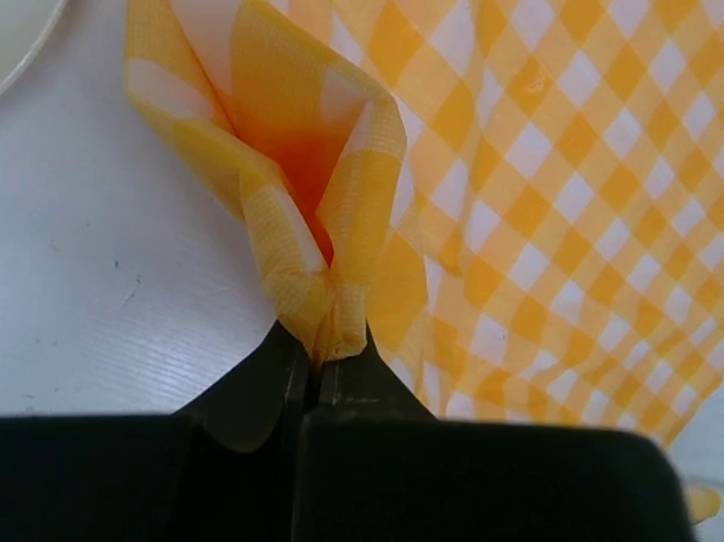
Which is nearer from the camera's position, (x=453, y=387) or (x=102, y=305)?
(x=102, y=305)

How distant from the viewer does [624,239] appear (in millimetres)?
400

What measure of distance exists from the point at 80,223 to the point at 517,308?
252 millimetres

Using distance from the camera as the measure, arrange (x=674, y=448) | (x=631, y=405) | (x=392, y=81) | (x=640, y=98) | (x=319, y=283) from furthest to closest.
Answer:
(x=674, y=448) > (x=631, y=405) > (x=640, y=98) > (x=392, y=81) > (x=319, y=283)

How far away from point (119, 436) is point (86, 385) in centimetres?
25.5

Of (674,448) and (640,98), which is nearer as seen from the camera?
(640,98)

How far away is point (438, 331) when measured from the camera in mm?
338

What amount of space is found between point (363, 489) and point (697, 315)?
0.521 metres

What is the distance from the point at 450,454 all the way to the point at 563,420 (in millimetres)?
431

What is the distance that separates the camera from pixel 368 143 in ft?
0.457

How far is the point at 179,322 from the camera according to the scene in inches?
10.68

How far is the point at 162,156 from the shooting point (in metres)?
0.240

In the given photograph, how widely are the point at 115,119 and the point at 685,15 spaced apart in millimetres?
326

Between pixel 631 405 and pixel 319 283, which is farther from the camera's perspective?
pixel 631 405

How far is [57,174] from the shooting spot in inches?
8.80

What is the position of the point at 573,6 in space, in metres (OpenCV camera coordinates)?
(0.112, -0.140, 0.312)

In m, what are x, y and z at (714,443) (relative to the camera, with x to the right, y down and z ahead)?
(0.344, 0.169, 0.595)

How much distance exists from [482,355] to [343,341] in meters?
0.266

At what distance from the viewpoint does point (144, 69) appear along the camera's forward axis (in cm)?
18.4

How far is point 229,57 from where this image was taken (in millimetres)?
172

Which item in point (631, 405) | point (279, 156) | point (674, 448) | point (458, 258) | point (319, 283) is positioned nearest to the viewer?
point (319, 283)

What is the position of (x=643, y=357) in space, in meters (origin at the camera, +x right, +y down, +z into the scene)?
(0.214, 0.065, 0.460)

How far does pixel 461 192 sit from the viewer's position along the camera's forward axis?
31.2 cm
